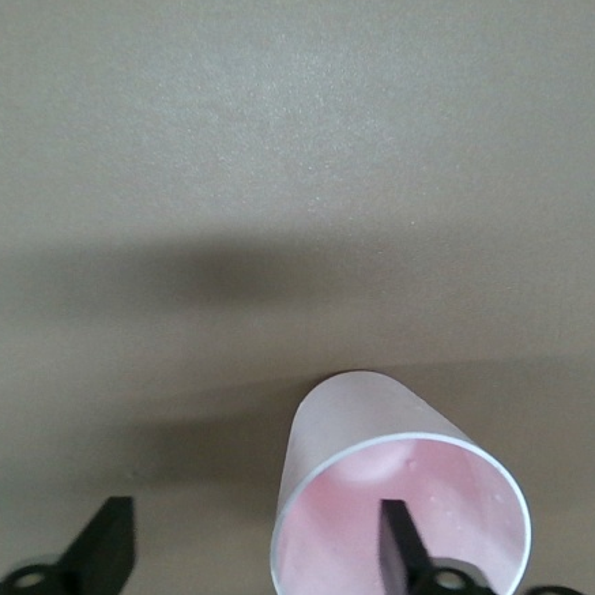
(1) You're trying to reach the pink cup at x=369, y=443. Move left or right?
Solution: Relative to the end effector, the pink cup at x=369, y=443 falls on the right.
(2) In the gripper's own frame, where vertically is the pink cup at x=369, y=443 compared with the gripper's line of pointing in cm?
Solution: To bring the jaws onto the pink cup at x=369, y=443 vertically in the wrist view, the gripper should travel 3.2 cm up.
(3) What's the depth of the pink cup at x=369, y=443 in this frame in cm?
Solution: Relative to the camera, the pink cup at x=369, y=443 sits at a depth of 14.0 cm.
